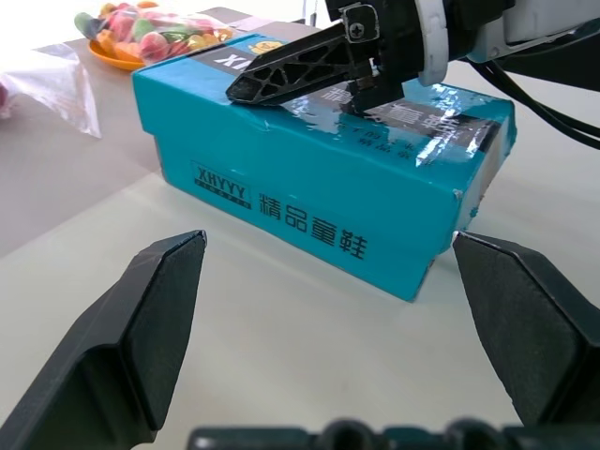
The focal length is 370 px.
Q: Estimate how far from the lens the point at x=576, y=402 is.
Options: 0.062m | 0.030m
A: 0.062m
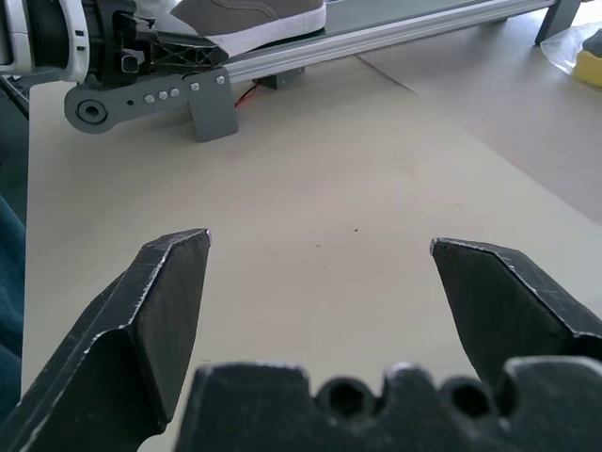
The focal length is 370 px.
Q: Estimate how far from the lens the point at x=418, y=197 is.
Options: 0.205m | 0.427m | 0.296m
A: 0.296m
